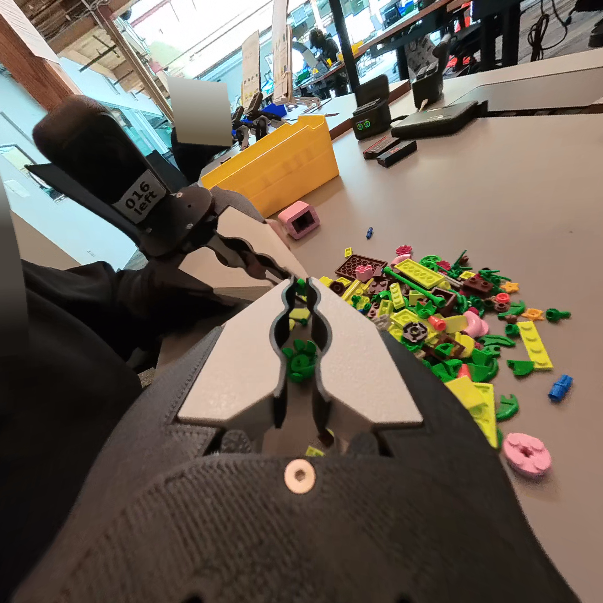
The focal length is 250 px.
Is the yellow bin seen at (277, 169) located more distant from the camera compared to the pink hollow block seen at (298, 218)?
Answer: yes
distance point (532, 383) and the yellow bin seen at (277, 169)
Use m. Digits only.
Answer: 0.460
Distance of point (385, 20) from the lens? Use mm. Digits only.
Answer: 4274
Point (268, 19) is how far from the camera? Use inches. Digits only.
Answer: 185.4
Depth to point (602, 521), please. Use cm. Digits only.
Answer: 10.0
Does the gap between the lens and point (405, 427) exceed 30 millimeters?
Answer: yes
